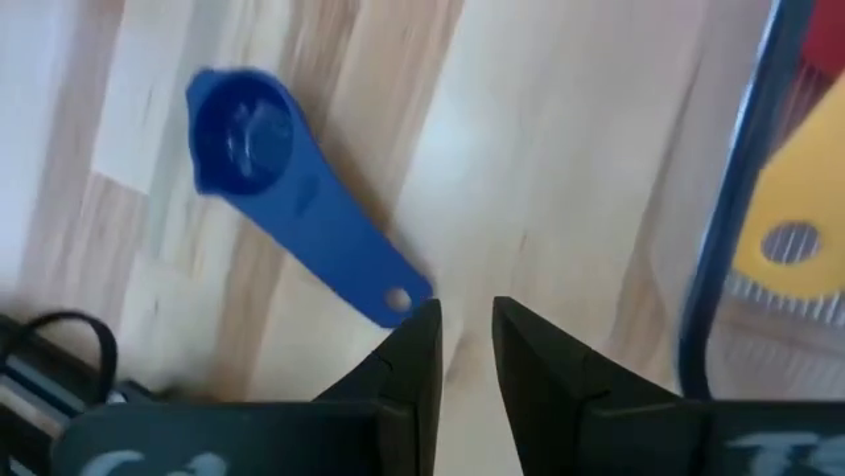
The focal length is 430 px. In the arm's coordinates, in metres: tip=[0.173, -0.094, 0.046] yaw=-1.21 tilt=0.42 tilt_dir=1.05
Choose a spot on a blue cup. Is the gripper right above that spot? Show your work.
Blue cup: at (297, 213)
Going straight down, the gripper lands at: (494, 287)
Offset right in the image ≈ -0.077 m
Offset up in the image ≈ 0.028 m
Image right, in the arm's axes = (cos(yaw), sin(yaw)) = (cos(-1.21), sin(-1.21)) = (0.353, -0.936)
Image up, in the arm's axes = (-sin(yaw), cos(yaw)) = (0.936, 0.353)
Move = offset right × image right + offset up × image up = -0.077 × (0.353, -0.936) + 0.028 × (0.936, 0.353) = (-0.001, 0.082) m
New position = tip + move = (0.173, -0.094) + (-0.001, 0.082) = (0.172, -0.012) m
Distance to move = √((-0.001)² + 0.082²) = 0.082 m
Lined up (within 0.02 m)? 0.082 ≥ 0.02, so no
